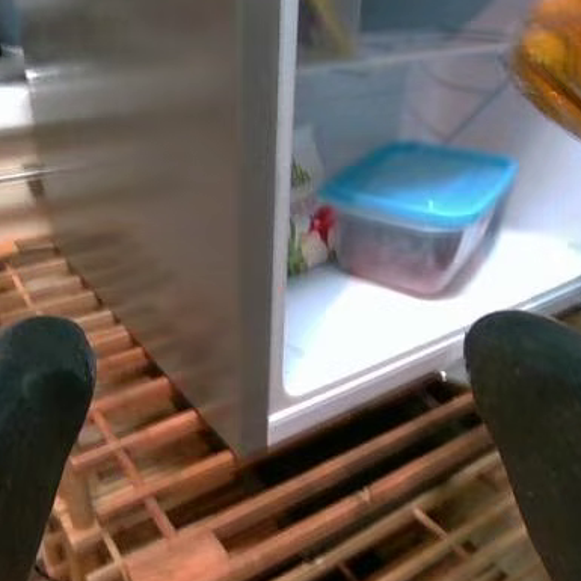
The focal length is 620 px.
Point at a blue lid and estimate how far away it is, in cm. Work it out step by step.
Position in the image: (462, 187)
Edges: (342, 173), (500, 196)
Apparent size = √((500 − 342)² + (196 − 173)²) = 160 px
Actual size ≈ 13.1 cm
Depth = focal length × actual size ÷ apparent size = 620 × 13.1 ÷ 160 = 50.8 cm
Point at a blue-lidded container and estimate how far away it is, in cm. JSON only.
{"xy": [415, 204], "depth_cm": 48.3}
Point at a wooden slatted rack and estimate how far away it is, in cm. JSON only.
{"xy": [301, 534], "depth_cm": 35.5}
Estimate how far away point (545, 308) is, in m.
0.53
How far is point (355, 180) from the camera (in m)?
0.52
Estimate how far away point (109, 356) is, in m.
0.51
